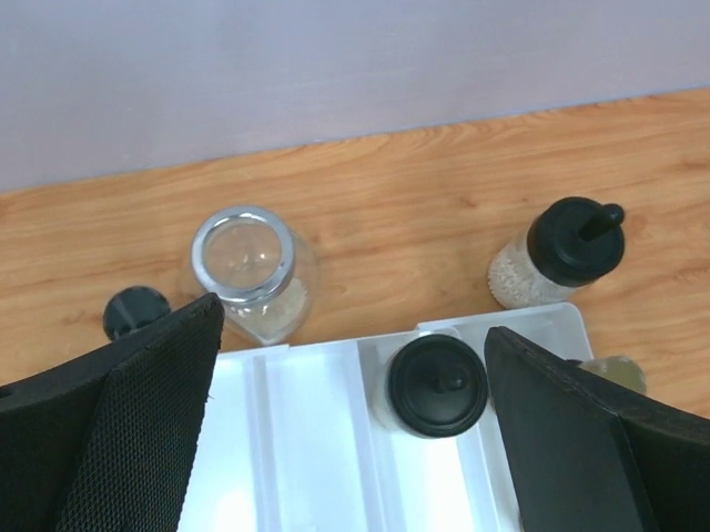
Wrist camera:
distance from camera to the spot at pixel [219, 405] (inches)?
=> ~14.9 inches
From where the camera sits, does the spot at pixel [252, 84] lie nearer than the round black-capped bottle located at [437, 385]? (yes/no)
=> No
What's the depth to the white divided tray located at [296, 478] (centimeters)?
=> ~36.6 centimeters
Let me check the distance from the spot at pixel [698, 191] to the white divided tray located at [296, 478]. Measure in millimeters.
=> ~474 millimeters
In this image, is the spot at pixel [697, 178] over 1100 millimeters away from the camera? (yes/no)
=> No
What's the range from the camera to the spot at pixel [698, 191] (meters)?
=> ~0.482 meters
